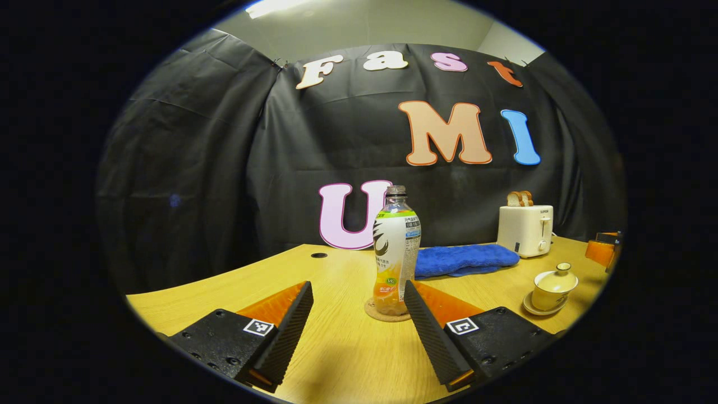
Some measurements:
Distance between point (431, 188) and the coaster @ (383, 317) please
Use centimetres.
Close to 59.4 cm.

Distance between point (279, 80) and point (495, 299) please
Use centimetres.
Close to 149.5 cm.

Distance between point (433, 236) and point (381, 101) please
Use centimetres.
Close to 71.6 cm.

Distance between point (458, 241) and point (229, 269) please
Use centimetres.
Close to 99.7 cm.

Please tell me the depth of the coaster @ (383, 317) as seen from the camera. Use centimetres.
I'd estimate 21.4 cm.

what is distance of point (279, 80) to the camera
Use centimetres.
81.8 cm.

